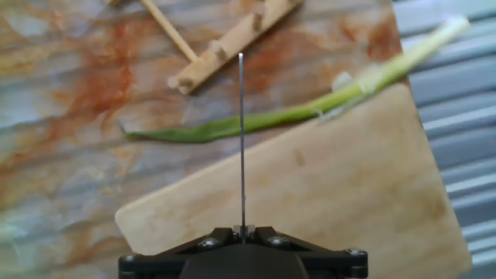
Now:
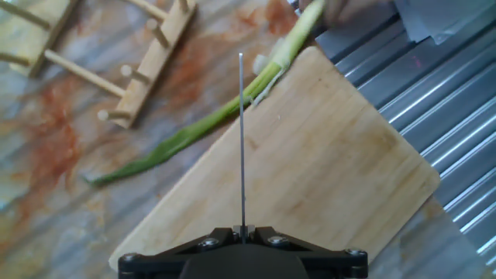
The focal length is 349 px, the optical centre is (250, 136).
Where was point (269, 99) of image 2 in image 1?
[337, 121]
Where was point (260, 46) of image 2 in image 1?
[349, 64]
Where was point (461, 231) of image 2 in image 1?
out of view
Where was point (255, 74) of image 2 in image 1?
[331, 90]
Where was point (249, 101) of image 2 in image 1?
[315, 115]
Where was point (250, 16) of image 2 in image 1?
[353, 30]
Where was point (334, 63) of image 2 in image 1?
[418, 110]
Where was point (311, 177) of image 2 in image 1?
[345, 215]
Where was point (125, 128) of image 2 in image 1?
[183, 93]
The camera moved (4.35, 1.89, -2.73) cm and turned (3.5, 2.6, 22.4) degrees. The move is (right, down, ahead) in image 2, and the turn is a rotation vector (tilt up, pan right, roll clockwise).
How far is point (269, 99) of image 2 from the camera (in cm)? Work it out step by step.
Match in image 1: (337, 121)
Lens distortion: small
Corrected for the turn = (337, 121) rotated by (-3.5, -2.6, -22.4) degrees = (312, 113)
Shift in x = 312 - 269 = 43 px
Pixels from centre = 312 - 250 = 62 px
Depth = (focal length * move right - pixels from centre * move ahead) / shift = (349 * 4.35 - 62 * (-2.73)) / 43 = (1518.15 - (-169.26)) / 43 = 1687.41 / 43 = 39.2 cm
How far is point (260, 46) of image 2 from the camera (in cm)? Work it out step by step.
Match in image 1: (349, 64)
Lens distortion: small
Corrected for the turn = (349, 64) rotated by (-3.5, -2.6, -22.4) degrees = (301, 58)
Shift in x = 301 - 260 = 41 px
Pixels from centre = 301 - 250 = 51 px
Depth = (focal length * move right - pixels from centre * move ahead) / shift = (349 * 4.35 - 51 * (-2.73)) / 41 = (1518.15 - (-139.23)) / 41 = 1657.38 / 41 = 40.4 cm
